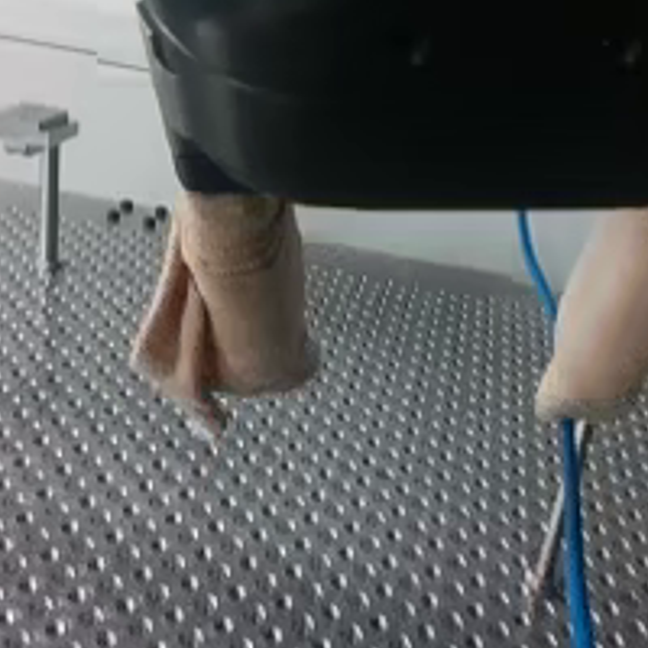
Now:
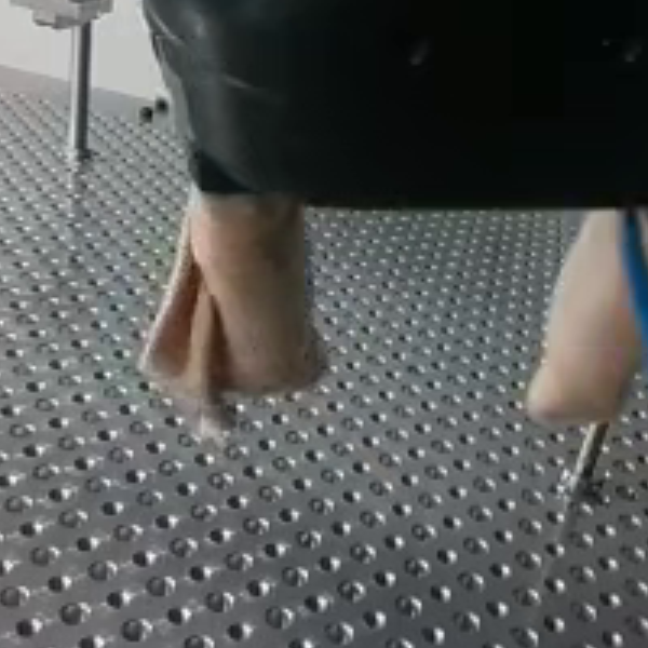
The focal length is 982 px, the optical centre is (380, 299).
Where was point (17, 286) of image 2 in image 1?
[0, 412]
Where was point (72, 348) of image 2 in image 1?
[57, 474]
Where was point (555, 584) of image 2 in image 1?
out of view
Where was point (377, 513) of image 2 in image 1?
[355, 627]
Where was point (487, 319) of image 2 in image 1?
[449, 415]
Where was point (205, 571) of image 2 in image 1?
out of view
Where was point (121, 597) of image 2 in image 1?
out of view
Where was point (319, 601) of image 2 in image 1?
out of view
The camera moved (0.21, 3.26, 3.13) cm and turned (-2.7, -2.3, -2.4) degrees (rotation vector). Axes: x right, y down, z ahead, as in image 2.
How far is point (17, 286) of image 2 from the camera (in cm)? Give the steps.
Match in image 1: (0, 412)
Lens distortion: small
With the camera's turn undone = (0, 412) rotated by (2.7, 2.3, 2.4) degrees = (43, 349)
Disparity in y = 349 − 286 = 63 px
Pixels from centre = 349 − 299 = 50 px
Depth = (focal length × move down − pixels from centre × move ahead) ÷ disparity = (982 × 3.26 − 50 × 3.13) ÷ 63 = (3201.32 − 156.5) ÷ 63 = 3044.82 ÷ 63 = 48.3 cm
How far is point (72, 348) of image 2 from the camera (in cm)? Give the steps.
Match in image 1: (57, 474)
Lens distortion: small
With the camera's turn undone = (57, 474) rotated by (2.7, 2.3, 2.4) degrees = (96, 412)
Disparity in y = 412 − 348 = 64 px
Pixels from centre = 412 − 299 = 113 px
Depth = (focal length × move down − pixels from centre × move ahead) ÷ disparity = (982 × 3.26 − 113 × 3.13) ÷ 64 = (3201.32 − 353.69) ÷ 64 = 2847.63 ÷ 64 = 44.5 cm
